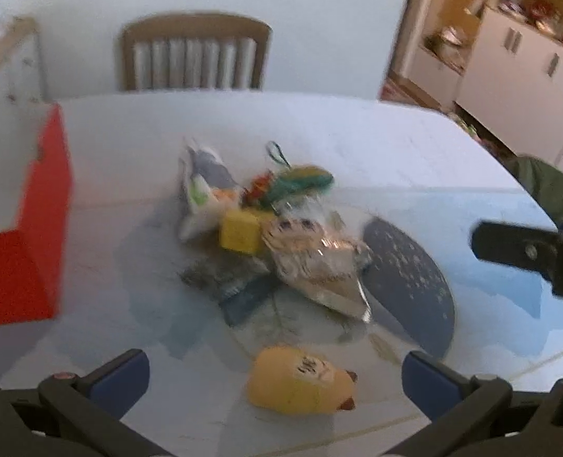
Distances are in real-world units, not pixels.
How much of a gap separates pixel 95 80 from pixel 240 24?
20.82 inches

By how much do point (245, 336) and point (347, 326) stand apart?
93 mm

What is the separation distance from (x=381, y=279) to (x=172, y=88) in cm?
104.4

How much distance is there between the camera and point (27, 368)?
0.257 m

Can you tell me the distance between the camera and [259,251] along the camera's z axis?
0.335m

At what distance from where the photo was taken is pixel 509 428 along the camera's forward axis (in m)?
0.076

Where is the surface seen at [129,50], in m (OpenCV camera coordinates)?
(-0.446, -0.537, 1.014)

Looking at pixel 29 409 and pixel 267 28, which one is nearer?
pixel 29 409

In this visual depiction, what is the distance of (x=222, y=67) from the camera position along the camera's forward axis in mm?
1180

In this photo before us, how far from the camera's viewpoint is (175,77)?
116.2 cm

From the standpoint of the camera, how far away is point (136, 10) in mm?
1052

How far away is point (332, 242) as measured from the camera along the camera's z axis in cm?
34.7

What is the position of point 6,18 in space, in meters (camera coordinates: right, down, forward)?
(-0.800, -0.645, 0.811)

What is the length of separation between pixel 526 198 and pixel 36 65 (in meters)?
1.365

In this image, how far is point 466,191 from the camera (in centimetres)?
55.7

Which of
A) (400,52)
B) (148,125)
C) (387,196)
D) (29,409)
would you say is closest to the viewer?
(29,409)

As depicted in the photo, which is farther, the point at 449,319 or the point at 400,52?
the point at 400,52
